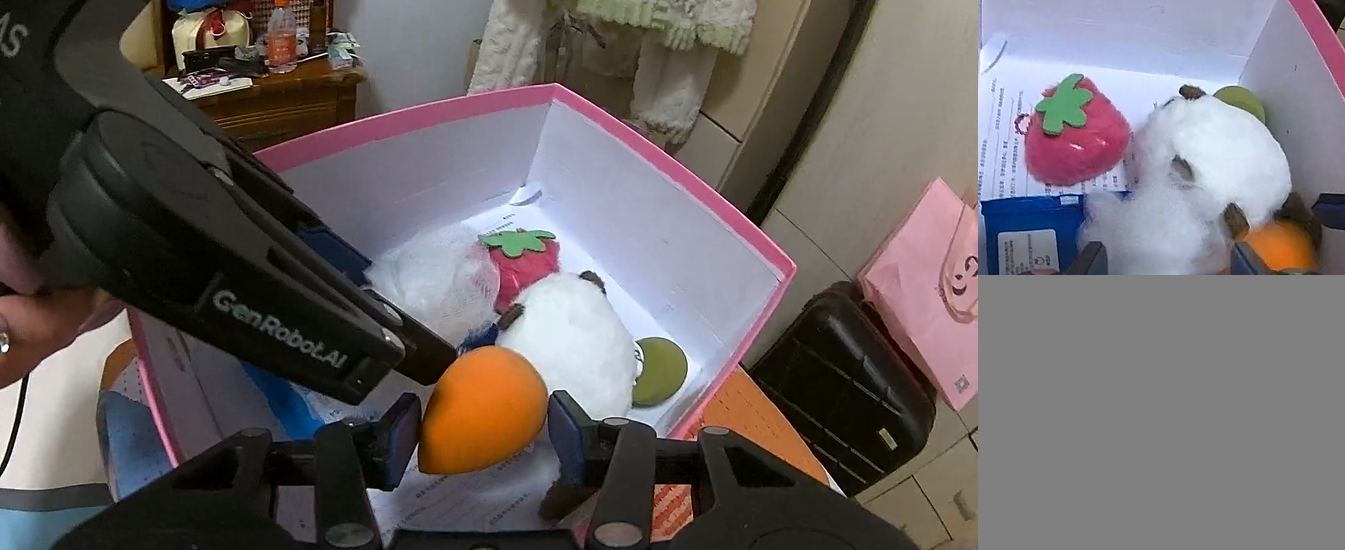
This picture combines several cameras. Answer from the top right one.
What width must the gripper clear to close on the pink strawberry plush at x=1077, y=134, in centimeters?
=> 6.0cm
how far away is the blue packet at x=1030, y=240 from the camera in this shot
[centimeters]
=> 21.2cm
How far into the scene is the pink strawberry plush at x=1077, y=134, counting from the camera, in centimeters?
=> 23.2cm
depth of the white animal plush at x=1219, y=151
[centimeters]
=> 20.6cm
